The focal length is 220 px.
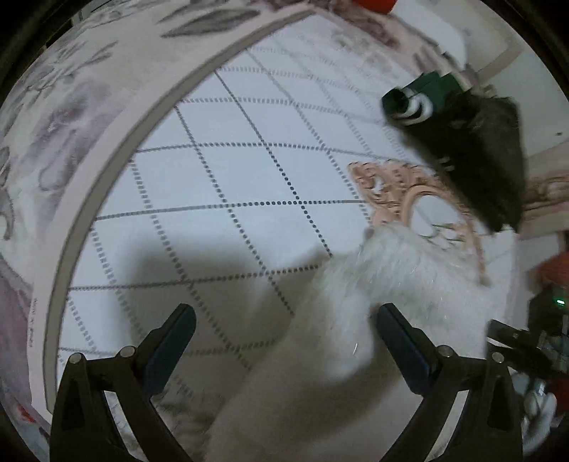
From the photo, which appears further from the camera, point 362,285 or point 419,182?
point 419,182

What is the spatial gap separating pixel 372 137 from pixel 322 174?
9.4 centimetres

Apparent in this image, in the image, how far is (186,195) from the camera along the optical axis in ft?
0.517

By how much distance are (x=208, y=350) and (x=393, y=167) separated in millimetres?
261

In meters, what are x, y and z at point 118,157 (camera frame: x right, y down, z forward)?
(-0.156, -0.077, 0.143)

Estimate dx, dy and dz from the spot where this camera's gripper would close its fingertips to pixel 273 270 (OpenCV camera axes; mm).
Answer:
(-11, -12, 37)

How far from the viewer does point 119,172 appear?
0.468 ft

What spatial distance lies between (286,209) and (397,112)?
21.9 centimetres

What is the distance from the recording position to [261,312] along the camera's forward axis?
0.161 meters

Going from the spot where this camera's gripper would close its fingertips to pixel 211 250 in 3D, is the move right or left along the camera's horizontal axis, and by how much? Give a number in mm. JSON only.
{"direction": "left", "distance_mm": 58}

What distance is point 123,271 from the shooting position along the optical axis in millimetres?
134

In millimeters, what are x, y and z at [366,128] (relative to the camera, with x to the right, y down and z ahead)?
(92, -133, 221)

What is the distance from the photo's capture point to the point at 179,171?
159mm

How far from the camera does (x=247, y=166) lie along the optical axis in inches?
6.88

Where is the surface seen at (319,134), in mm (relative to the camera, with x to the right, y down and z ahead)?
(31, -108, 200)

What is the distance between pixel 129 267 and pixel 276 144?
165mm

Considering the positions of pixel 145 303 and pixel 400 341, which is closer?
pixel 400 341

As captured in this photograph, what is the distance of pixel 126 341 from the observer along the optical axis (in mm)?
125

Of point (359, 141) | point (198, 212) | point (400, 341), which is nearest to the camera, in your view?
point (400, 341)

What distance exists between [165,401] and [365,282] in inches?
7.36

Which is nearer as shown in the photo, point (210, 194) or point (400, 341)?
point (400, 341)

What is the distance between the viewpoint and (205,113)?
17.2 centimetres

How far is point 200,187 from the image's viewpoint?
0.529 ft

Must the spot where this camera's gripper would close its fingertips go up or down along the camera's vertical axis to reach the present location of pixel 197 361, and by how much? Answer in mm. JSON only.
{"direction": "down", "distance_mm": 60}

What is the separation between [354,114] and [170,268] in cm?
25.2

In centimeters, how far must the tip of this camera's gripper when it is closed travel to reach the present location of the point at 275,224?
6.5

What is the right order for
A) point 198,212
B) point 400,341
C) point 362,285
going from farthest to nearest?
point 198,212 → point 362,285 → point 400,341
